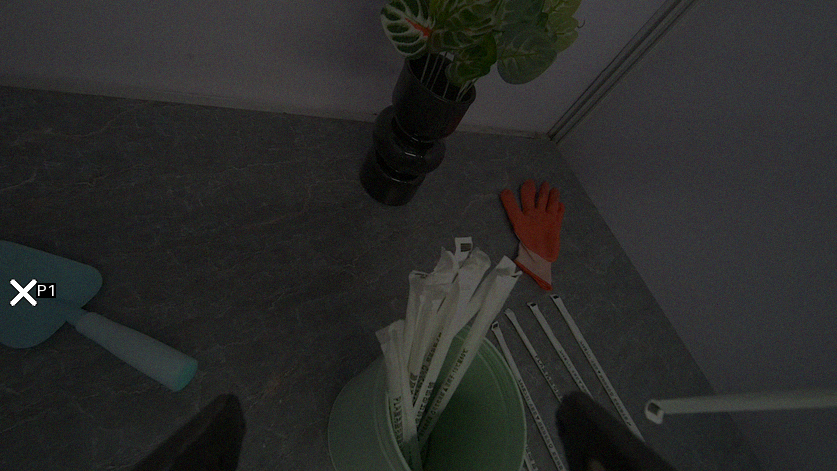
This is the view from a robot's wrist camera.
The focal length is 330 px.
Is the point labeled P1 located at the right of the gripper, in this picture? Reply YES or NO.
NO

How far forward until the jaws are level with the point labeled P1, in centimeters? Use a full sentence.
For the fingertips to be even with the point labeled P1, the arm must advance 16 cm.

